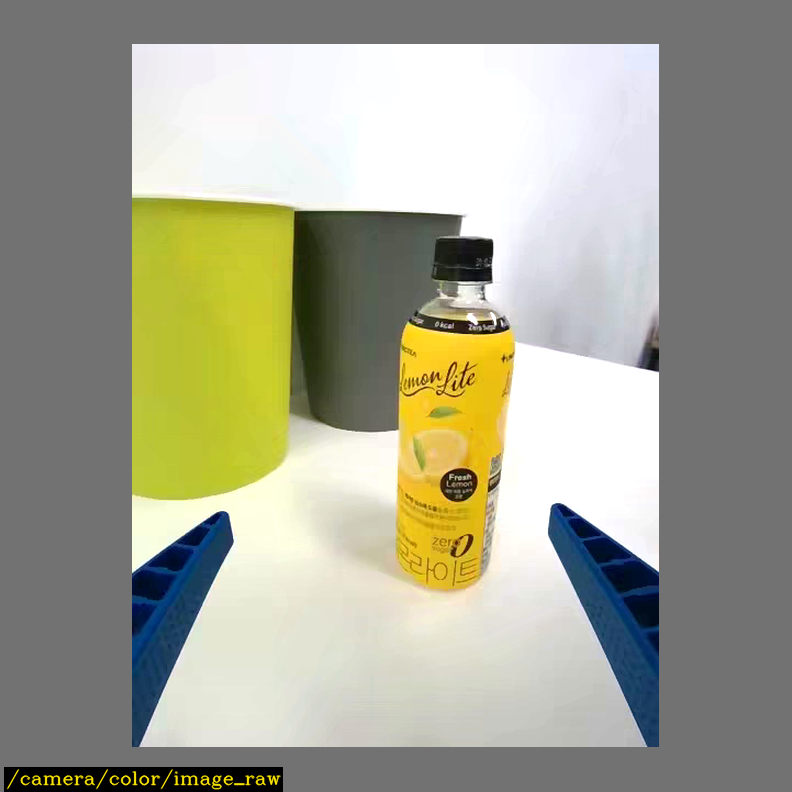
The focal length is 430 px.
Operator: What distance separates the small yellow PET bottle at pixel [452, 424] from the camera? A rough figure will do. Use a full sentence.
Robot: Relative to the camera, the small yellow PET bottle at pixel [452, 424] sits at a depth of 227 millimetres.
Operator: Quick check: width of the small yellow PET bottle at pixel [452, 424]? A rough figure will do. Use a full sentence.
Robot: A grasp on the small yellow PET bottle at pixel [452, 424] requires a jaw opening of about 60 millimetres.
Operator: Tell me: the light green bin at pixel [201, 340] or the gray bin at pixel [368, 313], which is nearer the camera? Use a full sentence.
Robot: Of the light green bin at pixel [201, 340] and the gray bin at pixel [368, 313], nearest the camera position is the light green bin.
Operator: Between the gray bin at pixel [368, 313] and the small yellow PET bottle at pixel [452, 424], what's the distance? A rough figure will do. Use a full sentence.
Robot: From the gray bin at pixel [368, 313] to the small yellow PET bottle at pixel [452, 424] it is 231 millimetres.
